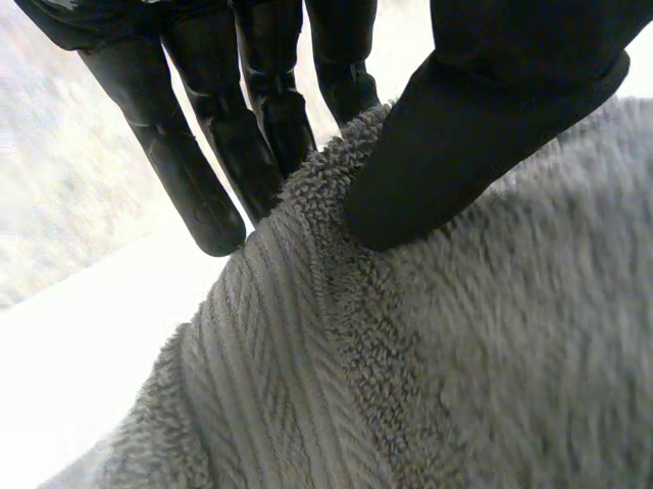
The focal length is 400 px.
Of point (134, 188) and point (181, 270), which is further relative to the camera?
point (134, 188)

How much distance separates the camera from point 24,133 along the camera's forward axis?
0.43 meters

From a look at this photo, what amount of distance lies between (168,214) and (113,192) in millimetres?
69

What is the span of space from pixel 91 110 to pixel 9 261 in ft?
0.64

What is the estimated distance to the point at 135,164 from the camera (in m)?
0.49

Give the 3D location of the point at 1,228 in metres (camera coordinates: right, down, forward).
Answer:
(-0.359, -0.021, 0.437)

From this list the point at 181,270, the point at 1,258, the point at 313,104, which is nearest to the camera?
the point at 181,270

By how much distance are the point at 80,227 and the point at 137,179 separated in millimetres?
87

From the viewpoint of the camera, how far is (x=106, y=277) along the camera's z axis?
43.5cm

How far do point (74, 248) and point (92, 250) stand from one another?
18 millimetres

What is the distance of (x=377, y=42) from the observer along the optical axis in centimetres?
62.1

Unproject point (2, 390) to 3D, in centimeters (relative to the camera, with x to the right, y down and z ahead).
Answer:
(-23.7, 10.5, 29.0)

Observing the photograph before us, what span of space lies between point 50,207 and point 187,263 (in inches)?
8.23

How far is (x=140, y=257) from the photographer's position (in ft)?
1.50

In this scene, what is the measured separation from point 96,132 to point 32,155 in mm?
70

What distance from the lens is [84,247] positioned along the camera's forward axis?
48.1 centimetres

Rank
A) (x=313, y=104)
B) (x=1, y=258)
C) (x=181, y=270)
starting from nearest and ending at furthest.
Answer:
1. (x=181, y=270)
2. (x=1, y=258)
3. (x=313, y=104)

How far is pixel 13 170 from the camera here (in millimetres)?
432

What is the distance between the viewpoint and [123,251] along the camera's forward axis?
1.647 ft

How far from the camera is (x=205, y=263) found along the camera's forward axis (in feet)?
1.19

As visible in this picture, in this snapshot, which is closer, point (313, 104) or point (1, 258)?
point (1, 258)

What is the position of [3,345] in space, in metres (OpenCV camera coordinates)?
(-0.301, 0.091, 0.369)
